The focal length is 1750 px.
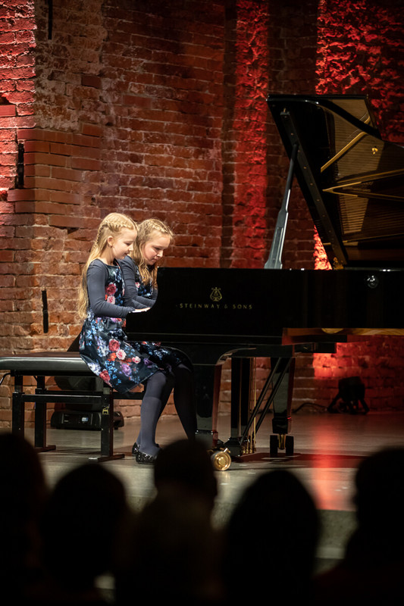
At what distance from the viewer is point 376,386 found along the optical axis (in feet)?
47.9

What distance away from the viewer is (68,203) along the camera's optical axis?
41.1ft

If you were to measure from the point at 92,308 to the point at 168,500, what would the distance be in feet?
20.0

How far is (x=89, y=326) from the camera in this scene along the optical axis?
8.81m

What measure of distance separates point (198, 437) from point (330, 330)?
88cm

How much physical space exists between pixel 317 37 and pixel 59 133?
2846 mm

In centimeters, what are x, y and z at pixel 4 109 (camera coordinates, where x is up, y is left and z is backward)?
(136, 138, -1225)

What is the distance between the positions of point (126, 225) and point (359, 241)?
1258 millimetres

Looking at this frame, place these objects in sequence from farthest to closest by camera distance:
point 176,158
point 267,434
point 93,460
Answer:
point 176,158 > point 267,434 > point 93,460

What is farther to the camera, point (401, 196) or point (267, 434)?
point (267, 434)

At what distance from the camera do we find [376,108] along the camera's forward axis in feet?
47.3

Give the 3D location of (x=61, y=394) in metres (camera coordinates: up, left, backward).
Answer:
(-0.47, 0.73, -9.07)

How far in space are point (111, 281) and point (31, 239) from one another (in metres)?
3.34

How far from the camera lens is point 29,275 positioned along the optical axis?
12271 mm

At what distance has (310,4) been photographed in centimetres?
1420

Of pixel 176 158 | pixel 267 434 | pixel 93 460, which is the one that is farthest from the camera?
pixel 176 158

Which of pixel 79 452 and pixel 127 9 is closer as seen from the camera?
pixel 79 452

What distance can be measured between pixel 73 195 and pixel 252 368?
4006 millimetres

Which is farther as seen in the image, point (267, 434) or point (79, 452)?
point (267, 434)

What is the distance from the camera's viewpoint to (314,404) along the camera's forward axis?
14.3 m

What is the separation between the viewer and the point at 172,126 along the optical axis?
13.5m

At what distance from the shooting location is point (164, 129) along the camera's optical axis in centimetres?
1345

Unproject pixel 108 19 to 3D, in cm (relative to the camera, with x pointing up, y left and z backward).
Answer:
(207, 69, -1275)
